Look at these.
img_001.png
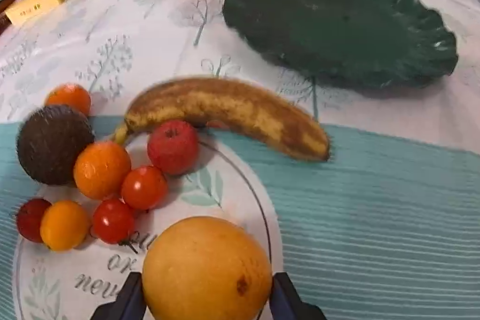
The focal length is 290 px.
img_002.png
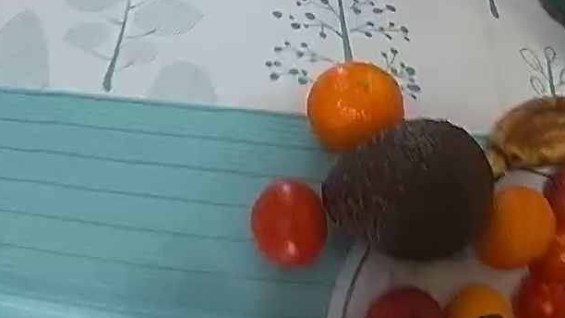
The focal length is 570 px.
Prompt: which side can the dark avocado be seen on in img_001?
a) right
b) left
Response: b

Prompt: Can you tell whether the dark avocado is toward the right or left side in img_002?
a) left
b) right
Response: b

